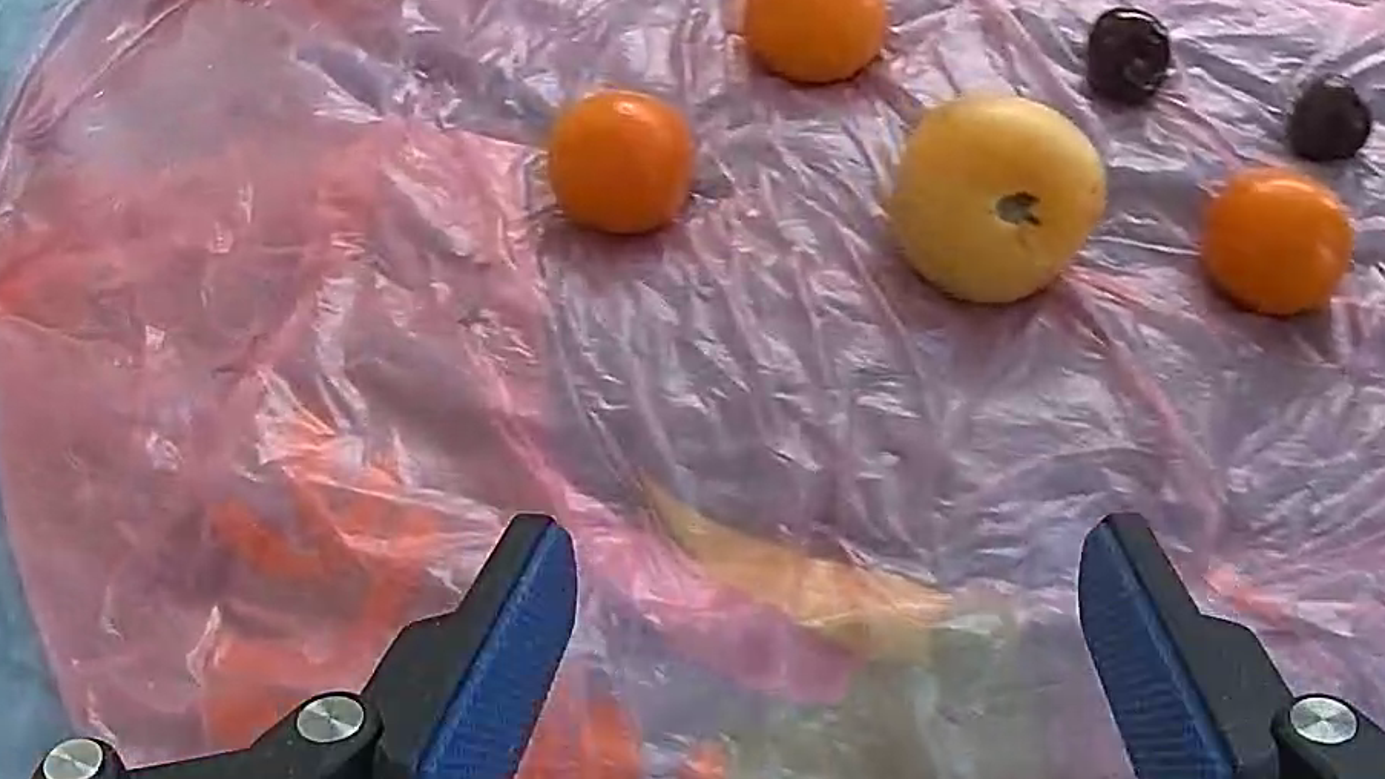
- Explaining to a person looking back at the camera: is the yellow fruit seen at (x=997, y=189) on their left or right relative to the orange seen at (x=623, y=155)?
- left
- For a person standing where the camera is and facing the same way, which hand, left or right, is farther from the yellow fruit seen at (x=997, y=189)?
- left
